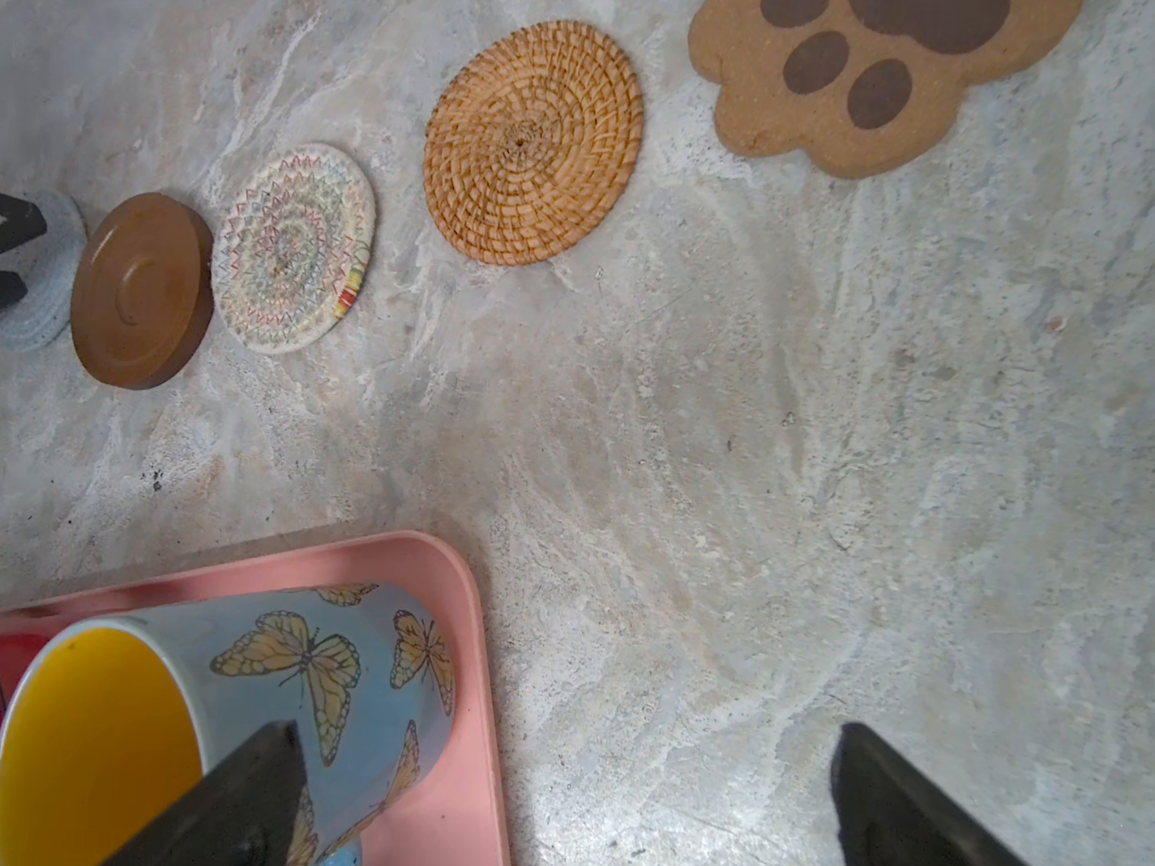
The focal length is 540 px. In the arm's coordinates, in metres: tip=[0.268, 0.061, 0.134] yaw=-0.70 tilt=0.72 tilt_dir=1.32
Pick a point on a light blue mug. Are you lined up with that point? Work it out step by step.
Light blue mug: pixel (343, 671)
Spot straight below the gripper: (662, 640)
Gap right in the image ≈ -0.088 m
Gap up in the image ≈ -0.002 m
Image right, in the arm's axes = (cos(yaw), sin(yaw)) = (cos(-0.70), sin(-0.70)) = (0.765, -0.644)
Image up, in the arm's axes = (-sin(yaw), cos(yaw)) = (0.644, 0.765)
Move = gap right × image right + gap up × image up = -0.088 × (0.765, -0.644) + (-0.002) × (0.644, 0.765) = (-0.069, 0.055) m
Target = tip + move = (0.268, 0.061) + (-0.069, 0.055) = (0.199, 0.116) m
Length of the move = √((-0.069)² + 0.055²) = 0.088 m
Lined up (within 0.02 m)? 0.088 ≥ 0.02, so no
